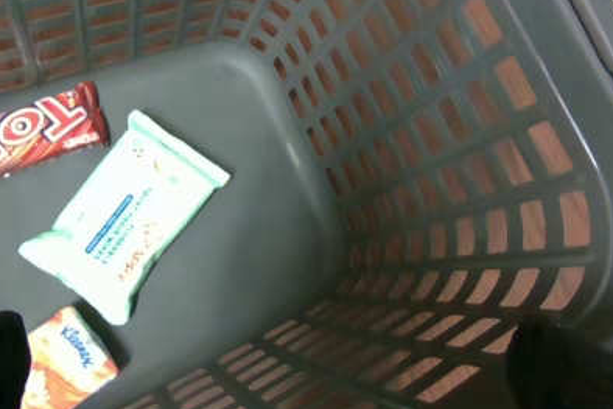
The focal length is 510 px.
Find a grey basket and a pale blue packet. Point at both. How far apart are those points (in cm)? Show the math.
Grey basket: at (414, 92), depth ≈ 30.1 cm
Pale blue packet: at (142, 195), depth ≈ 35.7 cm
Difference across the image ≈ 18.7 cm
Depth difference = 35.7 - 30.1 = 5.6 cm
Straight-line distance = √(difference across the image² + depth difference²) = √(18.7² + 5.6²) = 19.5 cm
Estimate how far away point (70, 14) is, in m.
0.316
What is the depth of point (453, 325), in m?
0.251
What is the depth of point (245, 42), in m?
0.422
